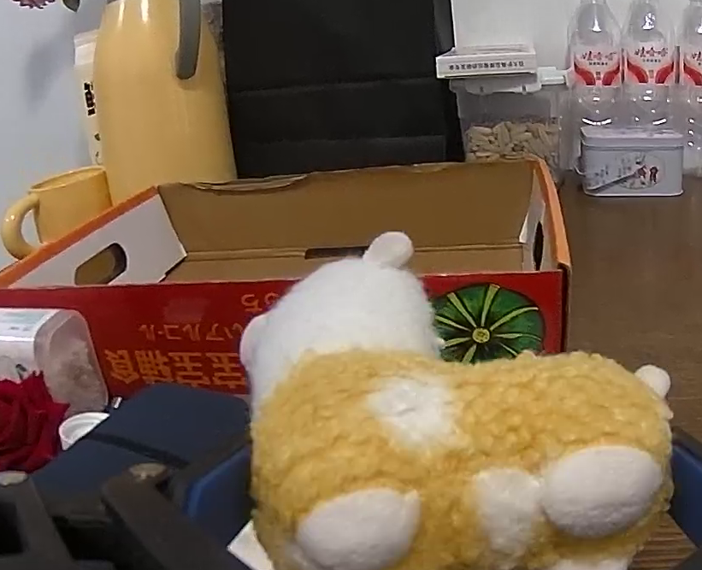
* **which nearer point x=303, y=377 vs point x=257, y=301:** point x=303, y=377
* **relative depth point x=538, y=100 wrt point x=451, y=330 (m):** 0.32
* **point x=603, y=73 observed depth (m):** 0.63
* **point x=155, y=415 depth estimate (m):** 0.24
* **sensor-to-point x=169, y=360 distance (m):** 0.32
* **Distance (point x=603, y=73, point x=155, y=415) (m):** 0.59
